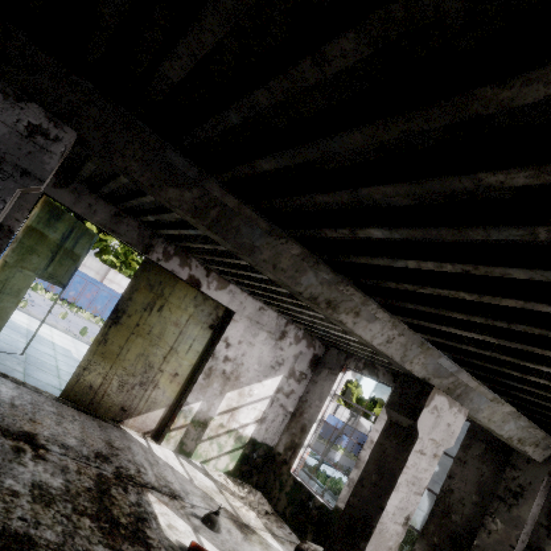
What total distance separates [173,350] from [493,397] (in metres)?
7.12

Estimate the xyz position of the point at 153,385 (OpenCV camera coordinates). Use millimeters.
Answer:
(-3155, 2807, 10559)

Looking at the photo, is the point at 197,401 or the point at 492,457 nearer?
the point at 492,457

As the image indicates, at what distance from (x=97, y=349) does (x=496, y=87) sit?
32.1 feet

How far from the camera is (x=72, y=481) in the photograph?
20.7ft

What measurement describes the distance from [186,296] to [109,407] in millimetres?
3331

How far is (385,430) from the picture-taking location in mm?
6204

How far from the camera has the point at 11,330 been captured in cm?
1275

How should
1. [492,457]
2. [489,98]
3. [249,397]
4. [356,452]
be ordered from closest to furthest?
1. [489,98]
2. [492,457]
3. [249,397]
4. [356,452]

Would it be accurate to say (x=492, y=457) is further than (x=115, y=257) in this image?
No

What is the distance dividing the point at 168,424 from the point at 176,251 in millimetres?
4500

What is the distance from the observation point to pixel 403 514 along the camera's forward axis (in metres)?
5.80

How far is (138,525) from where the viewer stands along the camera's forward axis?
20.8 feet

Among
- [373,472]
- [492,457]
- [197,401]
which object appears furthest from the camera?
[197,401]

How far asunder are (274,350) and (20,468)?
23.7 ft

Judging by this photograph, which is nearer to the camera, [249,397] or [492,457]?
[492,457]

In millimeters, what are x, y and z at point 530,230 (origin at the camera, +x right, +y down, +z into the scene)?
(1456, -265, 2689)

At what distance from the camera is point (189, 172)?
3.86 metres

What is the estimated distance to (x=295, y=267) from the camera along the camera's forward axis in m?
4.65

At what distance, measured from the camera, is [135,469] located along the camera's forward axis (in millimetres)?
8216

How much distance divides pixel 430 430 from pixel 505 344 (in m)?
1.75

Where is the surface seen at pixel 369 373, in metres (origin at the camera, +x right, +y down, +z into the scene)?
(2.30, 2.49, 11.30)

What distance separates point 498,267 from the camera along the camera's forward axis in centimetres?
330
